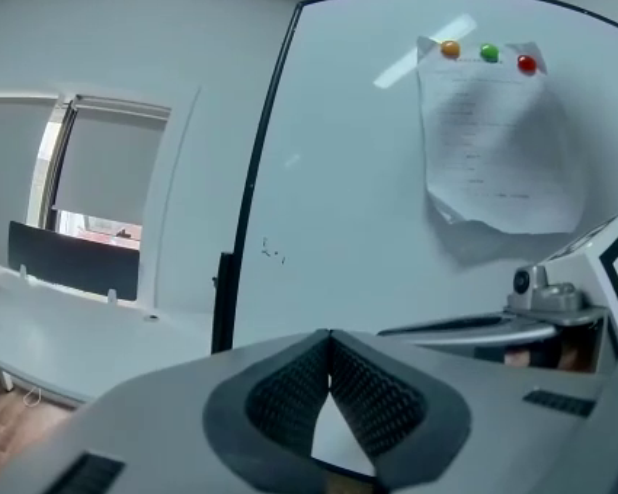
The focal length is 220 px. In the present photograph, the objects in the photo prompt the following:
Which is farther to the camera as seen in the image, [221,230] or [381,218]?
[221,230]

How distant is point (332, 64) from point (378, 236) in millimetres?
291

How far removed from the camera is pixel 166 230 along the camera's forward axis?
0.939 m

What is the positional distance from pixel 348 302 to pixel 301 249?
0.310 feet

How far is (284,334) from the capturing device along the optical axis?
0.313 metres

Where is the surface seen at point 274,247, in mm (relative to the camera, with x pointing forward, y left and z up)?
(319, 51, -1)

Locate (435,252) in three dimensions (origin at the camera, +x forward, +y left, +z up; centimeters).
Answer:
(23.1, -14.6, -0.8)

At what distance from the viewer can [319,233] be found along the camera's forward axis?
291 mm

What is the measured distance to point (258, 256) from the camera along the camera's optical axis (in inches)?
13.00

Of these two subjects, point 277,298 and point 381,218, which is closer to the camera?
point 381,218

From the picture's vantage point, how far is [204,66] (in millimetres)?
899

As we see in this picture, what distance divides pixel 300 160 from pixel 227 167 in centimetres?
83.6

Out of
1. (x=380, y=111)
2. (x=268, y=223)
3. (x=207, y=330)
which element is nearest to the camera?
(x=380, y=111)

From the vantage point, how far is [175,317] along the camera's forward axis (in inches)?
34.78

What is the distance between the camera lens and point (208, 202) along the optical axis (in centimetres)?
98.9

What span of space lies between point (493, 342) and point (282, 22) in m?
1.754

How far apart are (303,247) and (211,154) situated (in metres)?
0.928

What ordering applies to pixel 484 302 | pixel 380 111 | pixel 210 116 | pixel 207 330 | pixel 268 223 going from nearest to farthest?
pixel 484 302
pixel 380 111
pixel 268 223
pixel 207 330
pixel 210 116

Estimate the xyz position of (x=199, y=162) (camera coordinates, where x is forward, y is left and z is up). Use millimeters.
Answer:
(955, 530, 397)

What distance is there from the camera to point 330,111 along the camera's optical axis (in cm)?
28.6

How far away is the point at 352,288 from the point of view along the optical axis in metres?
0.272

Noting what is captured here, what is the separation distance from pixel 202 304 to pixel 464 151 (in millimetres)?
1134

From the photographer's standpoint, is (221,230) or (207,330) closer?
(207,330)
